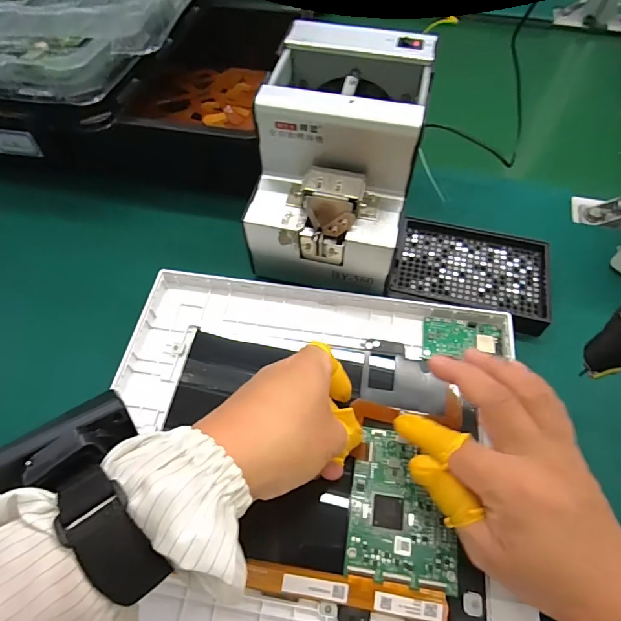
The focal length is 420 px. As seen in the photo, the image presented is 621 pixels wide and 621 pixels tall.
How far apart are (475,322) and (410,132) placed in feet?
0.54

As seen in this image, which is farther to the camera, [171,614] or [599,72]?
[599,72]

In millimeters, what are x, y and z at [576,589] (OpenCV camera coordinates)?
(131, 138, 208)

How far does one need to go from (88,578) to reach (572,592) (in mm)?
223

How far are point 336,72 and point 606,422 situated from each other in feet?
1.21

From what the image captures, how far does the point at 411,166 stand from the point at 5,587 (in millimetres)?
325

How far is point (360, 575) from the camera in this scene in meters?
0.26

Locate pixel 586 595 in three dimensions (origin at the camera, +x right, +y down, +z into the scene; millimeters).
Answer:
(135, 140, 207)

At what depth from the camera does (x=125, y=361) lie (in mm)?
334

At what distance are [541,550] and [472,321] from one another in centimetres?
18.5

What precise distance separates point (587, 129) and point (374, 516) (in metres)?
0.80

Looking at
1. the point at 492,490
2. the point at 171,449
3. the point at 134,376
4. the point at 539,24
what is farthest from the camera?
the point at 539,24

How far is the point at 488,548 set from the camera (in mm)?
230

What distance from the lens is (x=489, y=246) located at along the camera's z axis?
406mm

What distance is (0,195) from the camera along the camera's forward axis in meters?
0.56

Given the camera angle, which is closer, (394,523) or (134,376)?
(394,523)

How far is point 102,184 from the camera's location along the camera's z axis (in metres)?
0.62

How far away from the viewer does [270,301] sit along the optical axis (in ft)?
1.23

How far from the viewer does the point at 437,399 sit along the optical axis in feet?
1.06

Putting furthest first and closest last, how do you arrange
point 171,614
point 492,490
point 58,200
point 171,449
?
point 58,200 → point 171,614 → point 492,490 → point 171,449

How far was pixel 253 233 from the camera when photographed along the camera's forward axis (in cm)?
34.5

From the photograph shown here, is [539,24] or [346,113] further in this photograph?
[539,24]

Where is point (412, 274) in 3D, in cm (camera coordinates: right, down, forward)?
(9.4, -3.3, 39.0)
